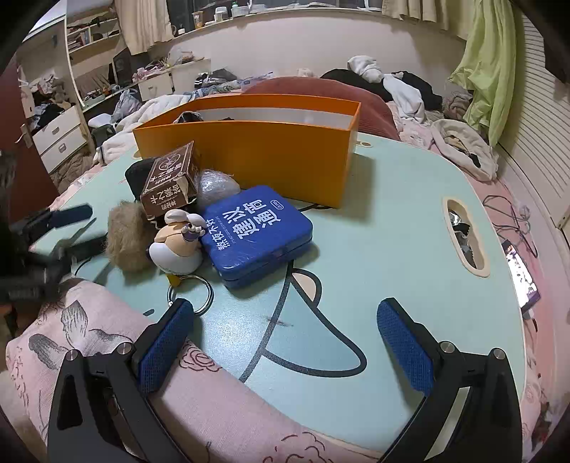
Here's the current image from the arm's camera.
In screen terms, is the tan fur pompom up or down from the orange box at <257, 149>?
down
In relation to the brown carton at <171, 179>, is the orange box at <257, 149> right or left in the image?
right
Robot gripper fingers open to 9.8 cm: is the blue case at <255, 233> too wide to fit between them? Reply YES or NO.
NO
